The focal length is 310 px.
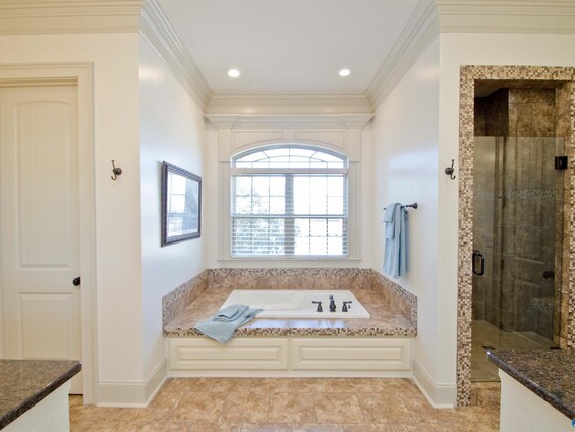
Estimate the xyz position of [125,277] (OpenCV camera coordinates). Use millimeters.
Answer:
(-1122, 427, 2138)

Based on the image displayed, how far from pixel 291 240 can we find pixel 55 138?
8.17 feet

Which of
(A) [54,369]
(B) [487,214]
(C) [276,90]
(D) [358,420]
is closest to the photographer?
(A) [54,369]

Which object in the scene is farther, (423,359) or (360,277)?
(360,277)

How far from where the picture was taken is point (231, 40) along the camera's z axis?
253 cm

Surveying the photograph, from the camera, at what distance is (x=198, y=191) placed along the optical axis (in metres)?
3.36

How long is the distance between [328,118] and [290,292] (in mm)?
2083

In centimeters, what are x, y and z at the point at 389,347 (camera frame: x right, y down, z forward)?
(83, 108, 254)

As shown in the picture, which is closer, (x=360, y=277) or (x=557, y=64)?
(x=557, y=64)

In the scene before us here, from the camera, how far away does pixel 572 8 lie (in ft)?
6.86

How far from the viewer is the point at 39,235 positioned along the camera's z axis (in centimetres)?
224

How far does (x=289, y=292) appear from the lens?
359 centimetres

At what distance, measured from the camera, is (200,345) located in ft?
8.31

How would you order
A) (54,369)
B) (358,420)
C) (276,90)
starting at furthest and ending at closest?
1. (276,90)
2. (358,420)
3. (54,369)

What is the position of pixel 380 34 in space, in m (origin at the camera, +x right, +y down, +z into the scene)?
(0.74, -1.44, 2.46)

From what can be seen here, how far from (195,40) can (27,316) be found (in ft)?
8.08

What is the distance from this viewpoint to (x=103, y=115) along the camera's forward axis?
212cm

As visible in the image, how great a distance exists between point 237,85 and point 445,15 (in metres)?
2.05

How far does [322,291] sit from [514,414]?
253cm

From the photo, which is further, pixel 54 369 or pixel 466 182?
pixel 466 182

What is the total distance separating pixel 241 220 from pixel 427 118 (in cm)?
235

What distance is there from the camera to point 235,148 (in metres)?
3.71

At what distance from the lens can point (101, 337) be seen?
215 centimetres
